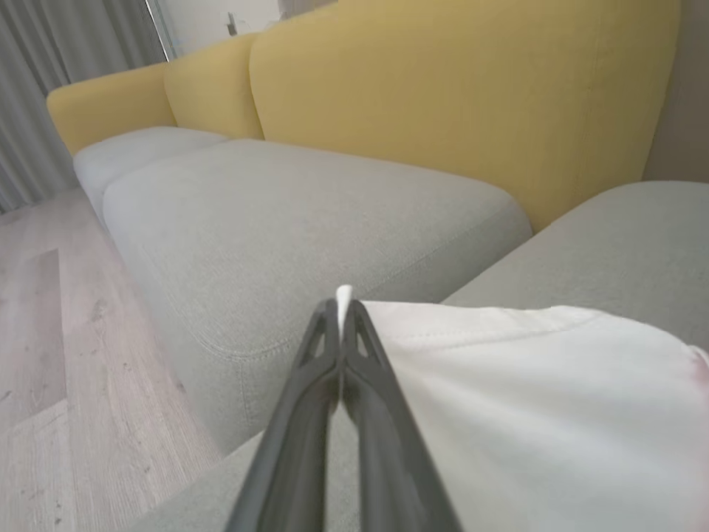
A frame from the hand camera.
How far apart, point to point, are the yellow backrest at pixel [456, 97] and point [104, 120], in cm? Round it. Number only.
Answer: 218
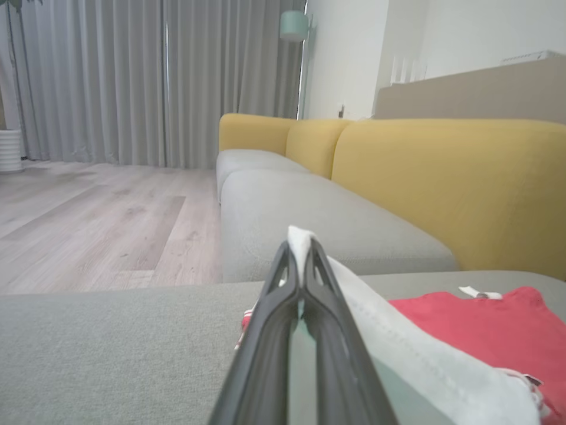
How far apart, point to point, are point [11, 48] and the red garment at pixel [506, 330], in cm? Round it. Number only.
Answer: 420
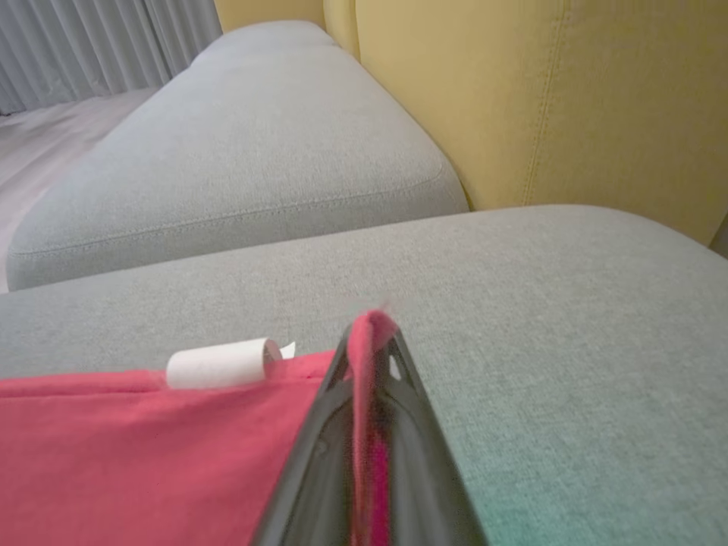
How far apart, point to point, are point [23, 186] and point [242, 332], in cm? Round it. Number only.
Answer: 198
